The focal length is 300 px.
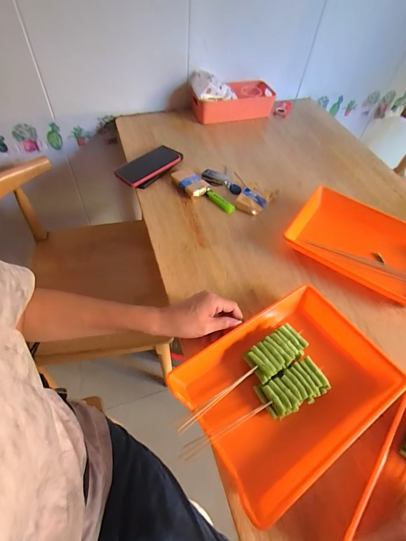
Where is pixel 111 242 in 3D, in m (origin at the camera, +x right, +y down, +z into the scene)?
(-0.300, -0.090, 0.979)

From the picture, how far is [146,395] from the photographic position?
109.1 cm

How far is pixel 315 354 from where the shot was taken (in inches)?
18.76

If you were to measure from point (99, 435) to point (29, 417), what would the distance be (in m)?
0.280

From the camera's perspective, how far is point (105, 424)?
1.757 ft

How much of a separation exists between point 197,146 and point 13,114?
445 millimetres

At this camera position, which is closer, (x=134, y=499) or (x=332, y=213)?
(x=134, y=499)

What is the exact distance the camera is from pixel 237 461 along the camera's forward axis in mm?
383

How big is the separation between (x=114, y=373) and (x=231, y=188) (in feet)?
2.686

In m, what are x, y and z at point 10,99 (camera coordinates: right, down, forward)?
(-0.441, -0.391, 0.687)

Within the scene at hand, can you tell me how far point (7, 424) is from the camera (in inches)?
9.54

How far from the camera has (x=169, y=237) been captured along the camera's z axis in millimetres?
603

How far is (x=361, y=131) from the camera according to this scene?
1.146 metres

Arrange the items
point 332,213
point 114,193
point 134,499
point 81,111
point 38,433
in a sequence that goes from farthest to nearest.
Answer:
point 114,193, point 81,111, point 332,213, point 134,499, point 38,433

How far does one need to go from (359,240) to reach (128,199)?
732 millimetres

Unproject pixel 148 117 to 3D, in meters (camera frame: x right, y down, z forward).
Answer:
(-0.148, -0.418, 0.820)

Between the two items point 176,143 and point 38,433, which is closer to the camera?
point 38,433

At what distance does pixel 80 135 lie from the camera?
81.7 centimetres

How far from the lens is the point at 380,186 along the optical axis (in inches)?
29.52

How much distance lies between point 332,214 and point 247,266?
0.852 feet

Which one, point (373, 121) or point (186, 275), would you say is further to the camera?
point (373, 121)

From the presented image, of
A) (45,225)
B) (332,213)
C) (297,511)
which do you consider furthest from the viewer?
(45,225)

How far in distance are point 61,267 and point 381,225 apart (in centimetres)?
89.9
